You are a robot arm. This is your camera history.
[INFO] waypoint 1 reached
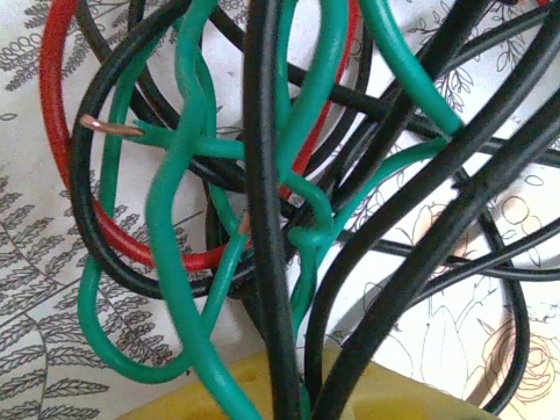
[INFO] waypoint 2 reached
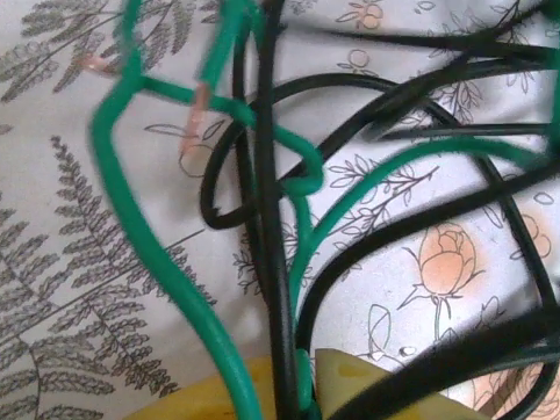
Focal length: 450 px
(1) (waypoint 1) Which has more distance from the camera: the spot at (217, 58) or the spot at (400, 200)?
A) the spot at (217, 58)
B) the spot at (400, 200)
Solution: A) the spot at (217, 58)
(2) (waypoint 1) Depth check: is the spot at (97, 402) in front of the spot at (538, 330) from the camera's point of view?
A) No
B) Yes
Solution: B) Yes
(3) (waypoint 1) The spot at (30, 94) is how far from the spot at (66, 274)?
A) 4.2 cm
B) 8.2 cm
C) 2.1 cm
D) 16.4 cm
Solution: A) 4.2 cm
